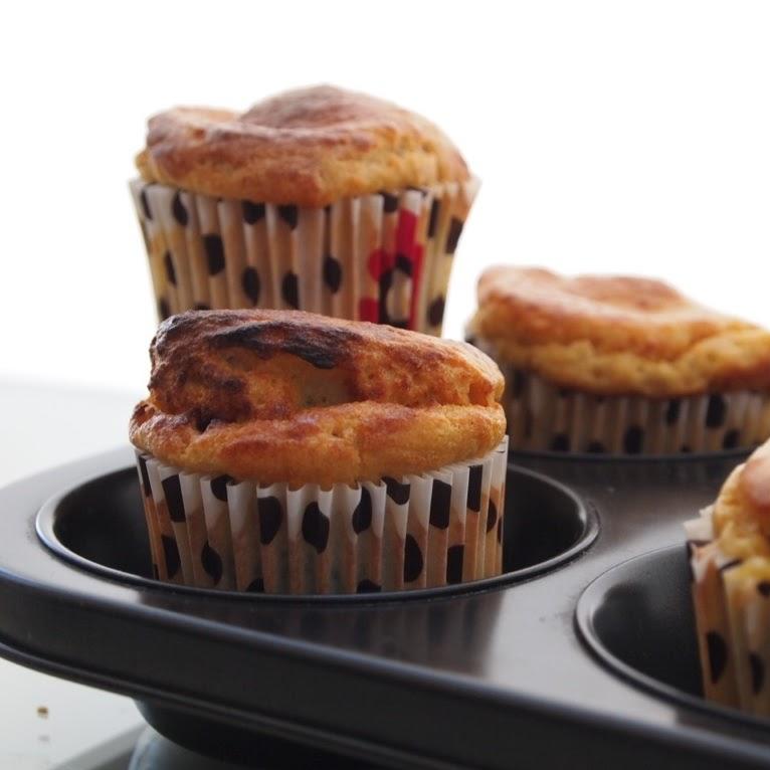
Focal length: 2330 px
how wide the muffin at x=319, y=454 is?
Answer:
approx. 0.06 m
Compute the real length of the paper cupcake liner at x=325, y=531.
Answer:
approx. 0.06 m
Let me know the depth of the muffin at x=319, y=454.
Answer:
approx. 0.36 m
